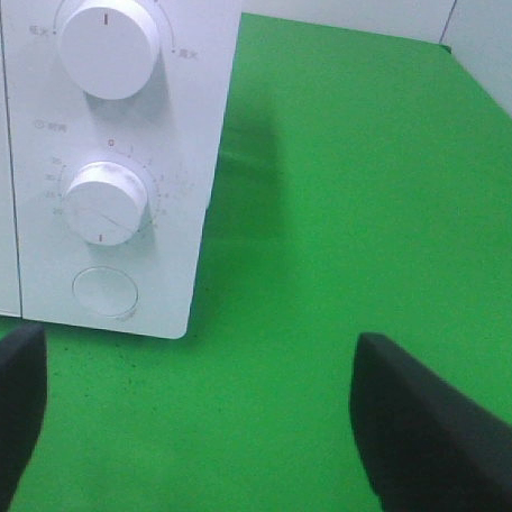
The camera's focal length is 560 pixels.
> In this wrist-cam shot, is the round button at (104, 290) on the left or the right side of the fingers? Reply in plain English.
Compared with the jaws, the round button at (104, 290) is off to the left.
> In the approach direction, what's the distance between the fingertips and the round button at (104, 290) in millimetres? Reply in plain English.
The gripper's remaining advance to be level with the round button at (104, 290) is 168 mm.
